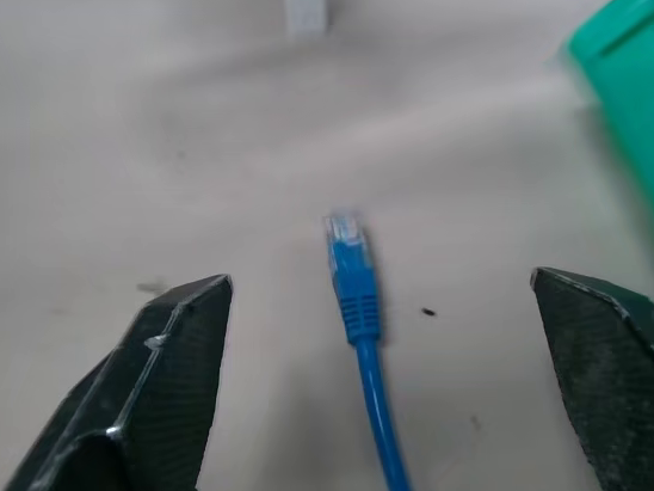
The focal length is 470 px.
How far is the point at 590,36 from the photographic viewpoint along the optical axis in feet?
0.423

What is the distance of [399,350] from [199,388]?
53 mm

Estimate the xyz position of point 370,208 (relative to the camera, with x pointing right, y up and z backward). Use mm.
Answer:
(13, 11, -137)

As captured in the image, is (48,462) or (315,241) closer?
(48,462)

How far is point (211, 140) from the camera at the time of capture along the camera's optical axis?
153mm

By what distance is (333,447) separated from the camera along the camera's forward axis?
0.342ft

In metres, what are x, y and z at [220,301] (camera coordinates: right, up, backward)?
(-0.021, -0.011, -0.092)

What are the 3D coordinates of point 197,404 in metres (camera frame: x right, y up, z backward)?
(-0.021, -0.026, -0.078)

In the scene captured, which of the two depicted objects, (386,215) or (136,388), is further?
(386,215)

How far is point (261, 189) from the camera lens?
142mm

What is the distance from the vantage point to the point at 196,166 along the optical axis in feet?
0.484

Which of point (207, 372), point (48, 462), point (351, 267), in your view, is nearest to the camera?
point (48, 462)

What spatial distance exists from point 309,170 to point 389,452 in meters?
0.083

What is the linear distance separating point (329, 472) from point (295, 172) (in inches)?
3.32

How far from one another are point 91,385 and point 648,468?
0.078 metres

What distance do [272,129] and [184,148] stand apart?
0.029 meters

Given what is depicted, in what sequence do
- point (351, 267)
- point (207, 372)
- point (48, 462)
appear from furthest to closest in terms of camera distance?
1. point (351, 267)
2. point (207, 372)
3. point (48, 462)

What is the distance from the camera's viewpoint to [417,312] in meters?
0.121

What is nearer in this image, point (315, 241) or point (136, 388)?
point (136, 388)

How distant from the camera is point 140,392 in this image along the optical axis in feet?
0.206

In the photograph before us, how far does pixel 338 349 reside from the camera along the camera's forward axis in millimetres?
117

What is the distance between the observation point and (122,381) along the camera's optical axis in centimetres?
6.4

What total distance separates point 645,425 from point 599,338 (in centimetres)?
1.4
